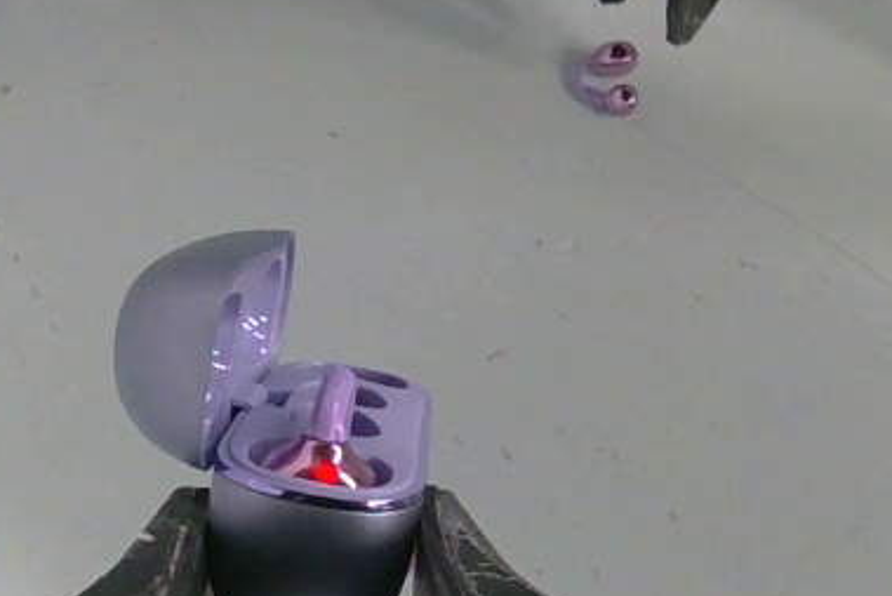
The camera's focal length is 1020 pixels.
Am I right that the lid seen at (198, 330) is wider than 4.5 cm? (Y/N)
N
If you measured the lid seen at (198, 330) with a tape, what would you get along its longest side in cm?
3.1
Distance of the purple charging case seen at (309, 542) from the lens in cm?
11.9
